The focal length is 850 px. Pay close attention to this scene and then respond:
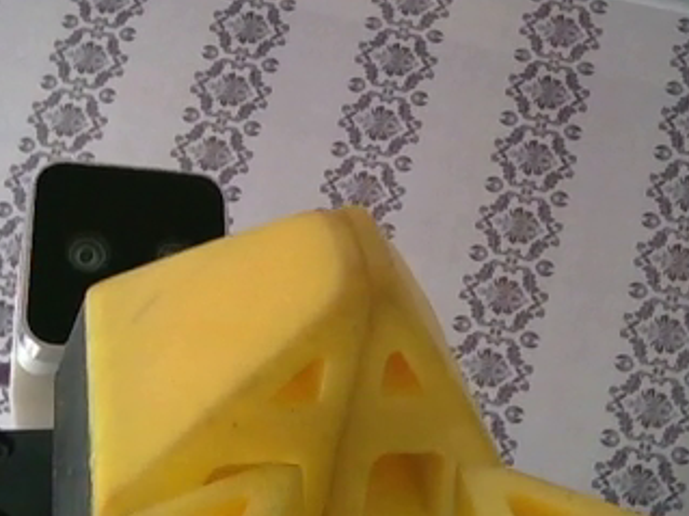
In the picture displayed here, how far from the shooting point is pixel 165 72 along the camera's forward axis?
74.9 cm

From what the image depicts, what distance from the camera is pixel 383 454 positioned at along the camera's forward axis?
100 mm

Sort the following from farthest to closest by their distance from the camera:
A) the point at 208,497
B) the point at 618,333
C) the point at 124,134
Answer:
the point at 124,134 → the point at 618,333 → the point at 208,497

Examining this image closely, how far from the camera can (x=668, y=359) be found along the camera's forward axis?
67.2 centimetres

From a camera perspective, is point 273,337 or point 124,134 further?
point 124,134

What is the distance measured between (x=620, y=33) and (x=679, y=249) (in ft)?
0.632

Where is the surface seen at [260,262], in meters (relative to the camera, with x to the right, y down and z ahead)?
(-0.010, 0.000, 0.100)

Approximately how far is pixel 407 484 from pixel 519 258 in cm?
60.5

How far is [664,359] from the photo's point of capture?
673 mm

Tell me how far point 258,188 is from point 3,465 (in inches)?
23.03

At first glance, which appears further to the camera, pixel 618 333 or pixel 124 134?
pixel 124 134

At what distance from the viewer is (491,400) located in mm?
682

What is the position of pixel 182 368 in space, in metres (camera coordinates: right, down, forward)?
(-0.018, 0.012, 0.097)

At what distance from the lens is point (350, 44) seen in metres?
0.737

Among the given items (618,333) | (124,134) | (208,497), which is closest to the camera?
(208,497)

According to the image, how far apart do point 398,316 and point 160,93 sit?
2.264 feet

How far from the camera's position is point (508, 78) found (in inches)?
28.30

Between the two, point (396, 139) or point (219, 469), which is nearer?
point (219, 469)

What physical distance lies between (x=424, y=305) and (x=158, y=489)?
0.036 meters

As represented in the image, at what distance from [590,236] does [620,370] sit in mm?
109

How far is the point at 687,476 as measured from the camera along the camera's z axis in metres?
0.658

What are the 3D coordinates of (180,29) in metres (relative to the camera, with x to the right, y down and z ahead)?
(-0.147, -0.206, 0.755)

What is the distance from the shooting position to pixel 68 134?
749mm
